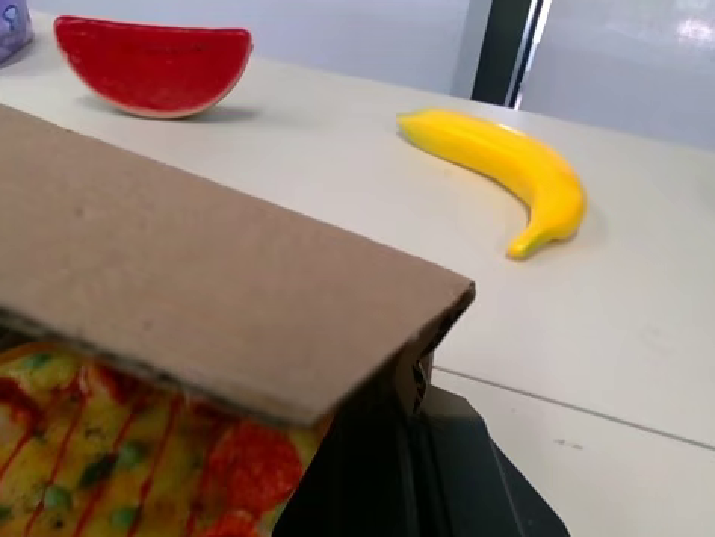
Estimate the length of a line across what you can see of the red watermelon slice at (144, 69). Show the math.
Actual size ≈ 12.7 cm
Edge pixels: (70, 64), (240, 76)
Size in the image = √((240 - 70)² + (76 - 64)²) = 170 px
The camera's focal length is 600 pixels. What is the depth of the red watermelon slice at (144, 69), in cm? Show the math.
Distance from the camera = focal length × actual size / size in the image = 600 × 12.7 / 170 = 44.8 cm
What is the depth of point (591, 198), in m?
0.43
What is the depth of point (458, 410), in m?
0.08
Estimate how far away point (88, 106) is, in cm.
47.6
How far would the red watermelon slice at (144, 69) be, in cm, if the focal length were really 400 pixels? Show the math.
Distance from the camera = focal length × actual size / size in the image = 400 × 12.7 / 170 = 29.9 cm
